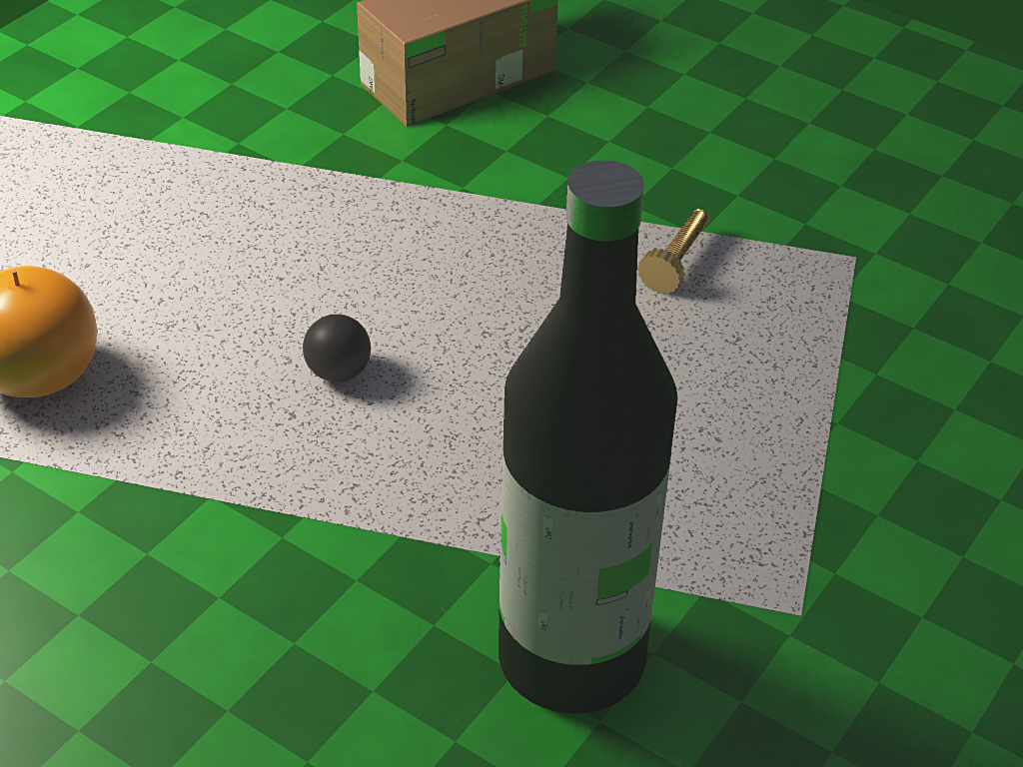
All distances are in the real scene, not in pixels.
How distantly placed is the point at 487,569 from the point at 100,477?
0.225 m

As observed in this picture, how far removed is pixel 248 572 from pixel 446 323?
0.223 m

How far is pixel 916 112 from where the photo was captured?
124.1 cm

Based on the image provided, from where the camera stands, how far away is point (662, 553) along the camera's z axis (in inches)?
37.02

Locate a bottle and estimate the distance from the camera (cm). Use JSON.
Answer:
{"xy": [585, 465], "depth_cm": 74.0}

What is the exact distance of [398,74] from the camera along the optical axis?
1.194 metres

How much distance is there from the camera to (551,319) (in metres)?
0.730

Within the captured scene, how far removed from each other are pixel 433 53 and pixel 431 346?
0.242 metres

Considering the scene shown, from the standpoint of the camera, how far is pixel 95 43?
1.283 m

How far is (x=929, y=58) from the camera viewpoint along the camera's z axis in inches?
50.82

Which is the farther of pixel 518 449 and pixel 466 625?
pixel 466 625

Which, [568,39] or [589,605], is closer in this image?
[589,605]

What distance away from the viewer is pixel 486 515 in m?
0.957

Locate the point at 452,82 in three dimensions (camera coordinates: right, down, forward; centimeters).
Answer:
(-4.1, -21.0, 121.5)

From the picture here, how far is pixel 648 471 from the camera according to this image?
757mm

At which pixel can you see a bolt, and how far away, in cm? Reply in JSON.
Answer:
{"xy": [667, 262], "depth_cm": 107.4}

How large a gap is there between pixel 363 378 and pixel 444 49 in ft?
0.913

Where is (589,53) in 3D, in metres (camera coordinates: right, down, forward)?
(0.058, -0.244, 1.287)

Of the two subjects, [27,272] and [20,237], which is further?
[20,237]
